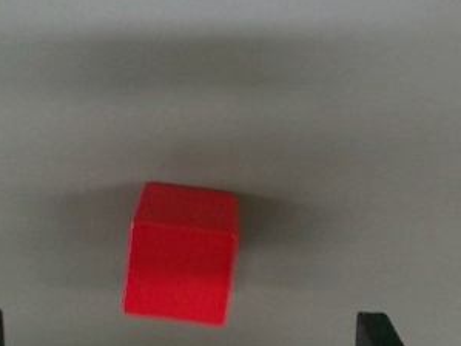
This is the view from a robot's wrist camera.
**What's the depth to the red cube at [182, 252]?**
27.7 cm

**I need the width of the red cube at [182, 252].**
5.0 cm

